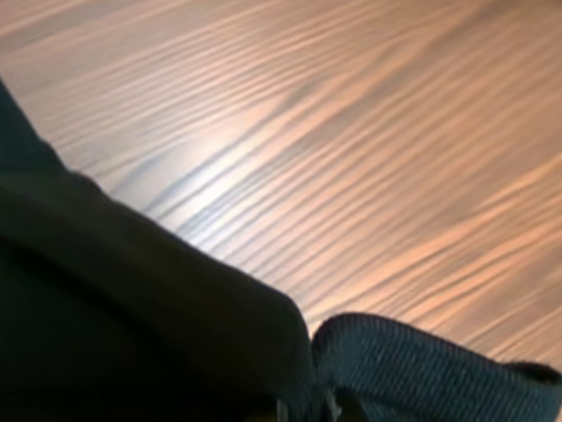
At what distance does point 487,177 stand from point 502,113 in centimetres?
4.7

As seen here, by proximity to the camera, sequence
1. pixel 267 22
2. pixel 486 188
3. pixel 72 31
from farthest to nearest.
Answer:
pixel 486 188, pixel 267 22, pixel 72 31

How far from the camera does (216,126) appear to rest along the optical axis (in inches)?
12.21

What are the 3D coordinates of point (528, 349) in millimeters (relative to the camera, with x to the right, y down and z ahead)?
(165, 92, 341)

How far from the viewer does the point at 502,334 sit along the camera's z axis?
0.34 metres

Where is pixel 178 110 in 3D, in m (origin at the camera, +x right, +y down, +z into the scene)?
(-0.057, -0.057, 0.306)

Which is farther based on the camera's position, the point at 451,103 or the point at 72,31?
the point at 451,103

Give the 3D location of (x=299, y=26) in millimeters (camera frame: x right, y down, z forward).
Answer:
(12, -113, 329)

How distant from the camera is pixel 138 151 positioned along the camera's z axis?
0.979 feet

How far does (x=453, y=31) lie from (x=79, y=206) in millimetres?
262

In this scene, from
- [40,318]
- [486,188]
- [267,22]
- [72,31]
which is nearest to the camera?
[40,318]

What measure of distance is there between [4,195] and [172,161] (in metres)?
0.09

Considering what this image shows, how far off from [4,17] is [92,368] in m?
0.19

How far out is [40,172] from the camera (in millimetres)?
287

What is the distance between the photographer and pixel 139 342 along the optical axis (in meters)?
0.28

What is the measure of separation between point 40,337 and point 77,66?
144 millimetres

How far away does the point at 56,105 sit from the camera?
0.956 feet

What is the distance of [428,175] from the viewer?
338 millimetres

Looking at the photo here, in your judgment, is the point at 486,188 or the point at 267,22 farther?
the point at 486,188

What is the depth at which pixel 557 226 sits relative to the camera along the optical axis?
35.7cm

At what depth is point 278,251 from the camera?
1.016 feet

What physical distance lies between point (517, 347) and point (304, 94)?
0.21 m

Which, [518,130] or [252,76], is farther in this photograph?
[518,130]
